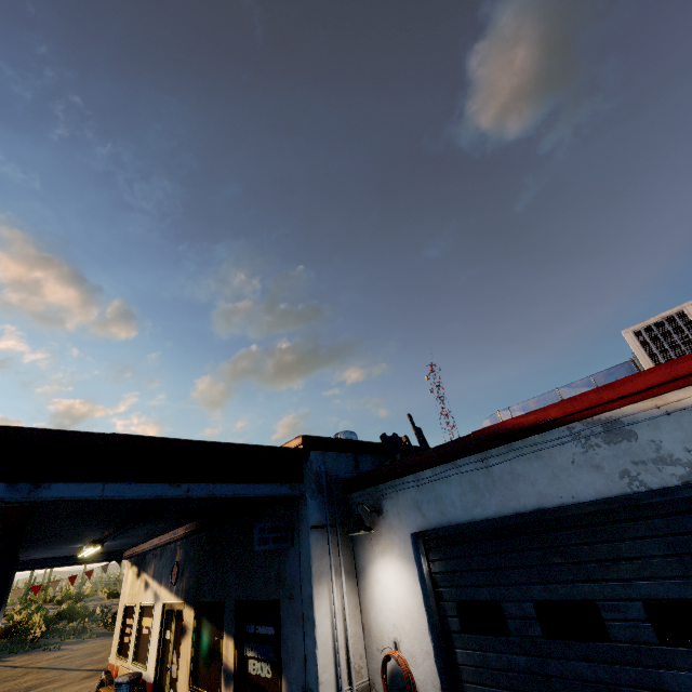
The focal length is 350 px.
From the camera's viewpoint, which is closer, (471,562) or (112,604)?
(471,562)

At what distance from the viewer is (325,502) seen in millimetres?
6051

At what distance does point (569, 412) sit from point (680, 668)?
2.30m

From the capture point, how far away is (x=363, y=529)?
17.2 ft

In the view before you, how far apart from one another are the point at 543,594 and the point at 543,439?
5.63 ft

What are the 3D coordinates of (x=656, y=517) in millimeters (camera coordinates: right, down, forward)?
(3030, 1671, 3373)

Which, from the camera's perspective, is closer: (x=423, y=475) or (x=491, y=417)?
(x=423, y=475)

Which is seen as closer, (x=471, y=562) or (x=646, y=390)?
(x=646, y=390)

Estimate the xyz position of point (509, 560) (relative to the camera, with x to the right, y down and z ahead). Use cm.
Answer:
(203, 265, 428)

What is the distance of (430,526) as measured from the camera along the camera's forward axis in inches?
198

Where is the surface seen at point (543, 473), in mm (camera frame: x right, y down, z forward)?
(2324, 1496, 4074)

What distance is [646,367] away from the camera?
4309 mm

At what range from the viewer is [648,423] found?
346 centimetres

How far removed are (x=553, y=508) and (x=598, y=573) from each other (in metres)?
0.67

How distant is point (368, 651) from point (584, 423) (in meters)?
4.73

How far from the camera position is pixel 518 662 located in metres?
3.96

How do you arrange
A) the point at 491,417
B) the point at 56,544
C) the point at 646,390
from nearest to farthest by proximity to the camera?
the point at 646,390, the point at 491,417, the point at 56,544

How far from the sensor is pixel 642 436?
347cm

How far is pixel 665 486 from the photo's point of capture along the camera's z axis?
3.26 m

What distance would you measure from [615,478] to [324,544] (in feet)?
14.2

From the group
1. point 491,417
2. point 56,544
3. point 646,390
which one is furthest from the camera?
point 56,544

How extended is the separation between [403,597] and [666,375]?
14.6 feet

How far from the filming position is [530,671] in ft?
12.6
